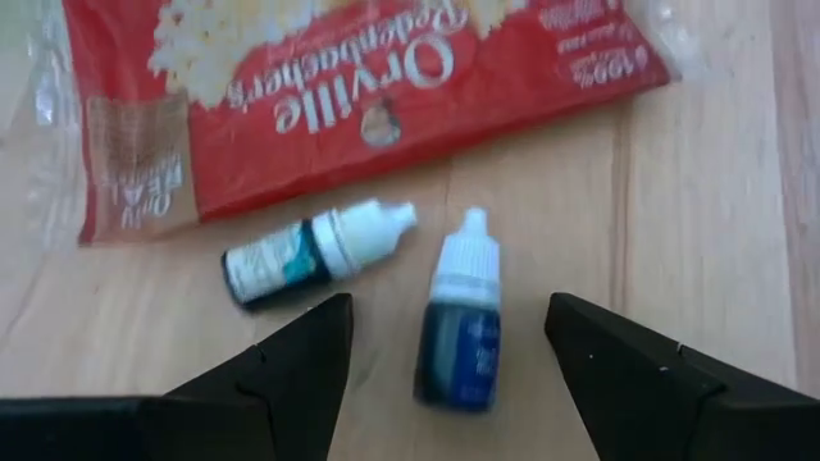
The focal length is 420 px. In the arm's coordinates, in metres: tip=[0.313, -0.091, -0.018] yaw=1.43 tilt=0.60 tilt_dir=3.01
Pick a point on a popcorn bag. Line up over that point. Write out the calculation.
Popcorn bag: pixel (346, 88)
Spot straight below the gripper: (451, 307)
Gap right in the image: about -0.028 m
Gap up in the image: about 0.054 m
Image right, in the arm's axes = (cos(yaw), sin(yaw)) = (cos(1.43), sin(1.43)) = (0.140, 0.990)
Image up, in the arm's axes = (-sin(yaw), cos(yaw)) = (-0.990, 0.140)
Move = gap right * image right + gap up * image up = -0.028 * (0.140, 0.990) + 0.054 * (-0.990, 0.140) = (-0.057, -0.020) m
New position = tip + move = (0.313, -0.091) + (-0.057, -0.020) = (0.256, -0.111) m
Distance to move = sqrt((-0.057)^2 + (-0.020)^2) = 0.060 m
Lined up already (within 0.02 m)? 0.060 >= 0.02, so no
